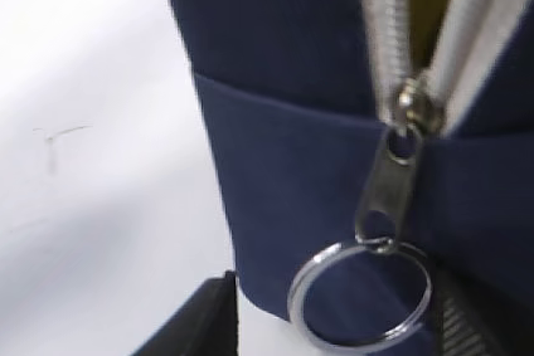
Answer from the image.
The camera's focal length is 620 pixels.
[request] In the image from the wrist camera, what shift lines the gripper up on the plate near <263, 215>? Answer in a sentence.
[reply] No plate in view, so I can't say.
